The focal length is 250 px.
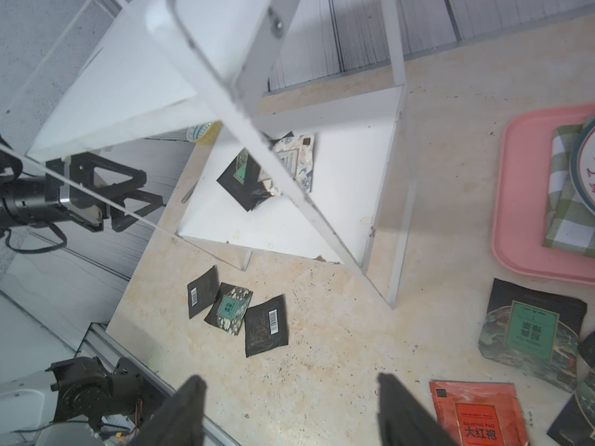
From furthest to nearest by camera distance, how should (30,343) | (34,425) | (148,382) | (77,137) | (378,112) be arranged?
(30,343)
(148,382)
(34,425)
(378,112)
(77,137)

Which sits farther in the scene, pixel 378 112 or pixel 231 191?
pixel 231 191

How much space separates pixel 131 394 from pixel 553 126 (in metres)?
0.766

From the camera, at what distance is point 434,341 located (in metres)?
0.296

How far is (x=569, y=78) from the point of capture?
351mm

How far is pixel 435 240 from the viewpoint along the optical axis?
343 mm

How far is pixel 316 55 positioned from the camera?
59.7cm

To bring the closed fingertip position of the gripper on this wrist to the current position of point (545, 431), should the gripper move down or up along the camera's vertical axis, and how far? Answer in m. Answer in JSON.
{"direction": "down", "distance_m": 0.127}

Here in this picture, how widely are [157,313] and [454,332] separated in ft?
1.884

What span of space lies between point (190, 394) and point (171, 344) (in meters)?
0.508

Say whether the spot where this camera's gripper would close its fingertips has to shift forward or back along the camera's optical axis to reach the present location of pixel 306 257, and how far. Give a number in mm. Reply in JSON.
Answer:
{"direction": "forward", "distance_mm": 145}

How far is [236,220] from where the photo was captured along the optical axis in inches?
11.91

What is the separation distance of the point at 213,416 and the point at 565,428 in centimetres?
43.6

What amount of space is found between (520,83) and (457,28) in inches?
6.60

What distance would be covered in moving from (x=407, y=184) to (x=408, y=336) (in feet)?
0.686

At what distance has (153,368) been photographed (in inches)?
19.40

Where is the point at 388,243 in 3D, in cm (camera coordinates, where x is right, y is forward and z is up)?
(13.4, 37.1, -3.0)

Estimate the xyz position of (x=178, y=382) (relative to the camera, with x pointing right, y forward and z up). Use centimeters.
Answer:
(-22.3, 45.0, -28.0)

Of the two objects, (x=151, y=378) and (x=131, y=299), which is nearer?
(x=151, y=378)

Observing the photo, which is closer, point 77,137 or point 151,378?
point 77,137

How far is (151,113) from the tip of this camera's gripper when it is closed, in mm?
119

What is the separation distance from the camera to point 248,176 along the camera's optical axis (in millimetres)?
304

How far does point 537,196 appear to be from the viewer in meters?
0.306

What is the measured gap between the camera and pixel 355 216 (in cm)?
22.7

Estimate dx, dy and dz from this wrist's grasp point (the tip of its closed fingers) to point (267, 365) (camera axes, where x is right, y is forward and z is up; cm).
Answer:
(-4.7, 29.2, -15.5)

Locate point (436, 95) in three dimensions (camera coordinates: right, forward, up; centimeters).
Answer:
(23.4, 43.9, 19.9)

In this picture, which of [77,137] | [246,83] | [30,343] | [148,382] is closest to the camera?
[246,83]
